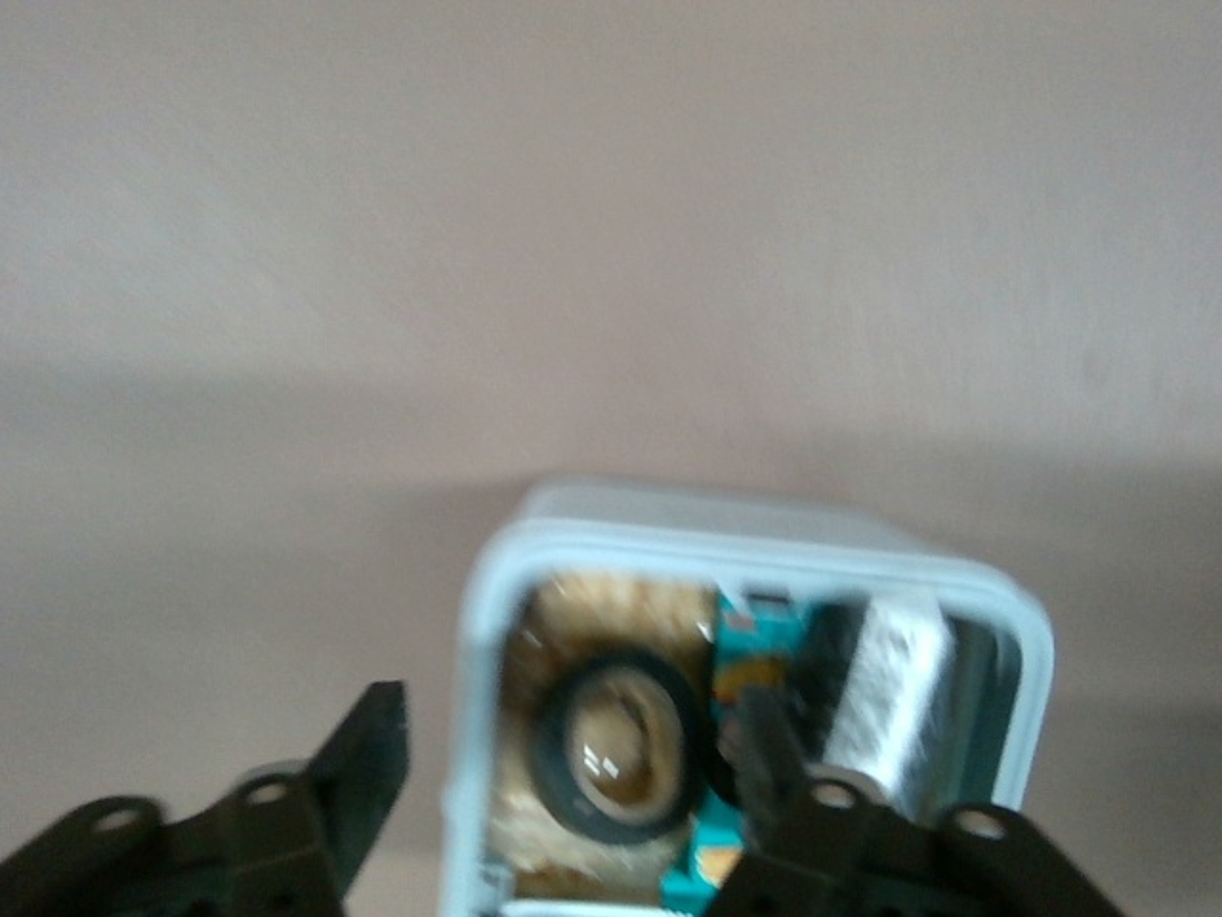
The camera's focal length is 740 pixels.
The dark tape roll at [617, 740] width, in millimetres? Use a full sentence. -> Side to side, the width of the dark tape roll at [617, 740] is about 44mm.
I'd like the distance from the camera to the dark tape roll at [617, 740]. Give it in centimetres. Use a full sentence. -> The estimated depth of the dark tape roll at [617, 740] from the camera is 19.5cm.
